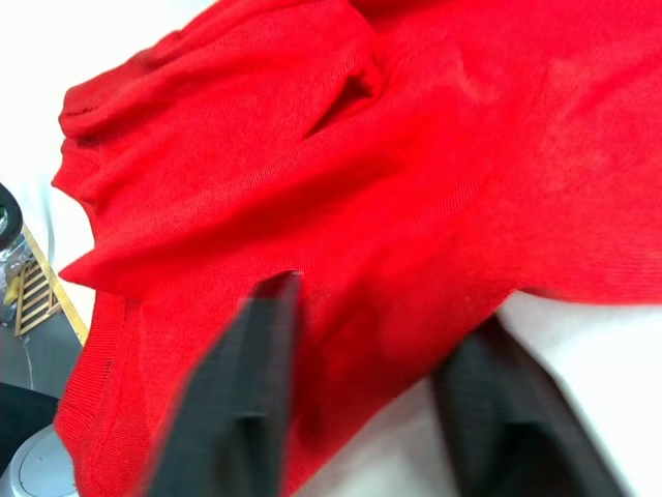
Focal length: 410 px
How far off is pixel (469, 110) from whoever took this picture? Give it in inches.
3.6 inches
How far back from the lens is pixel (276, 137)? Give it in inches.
4.7 inches
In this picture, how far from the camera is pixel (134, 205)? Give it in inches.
5.7 inches
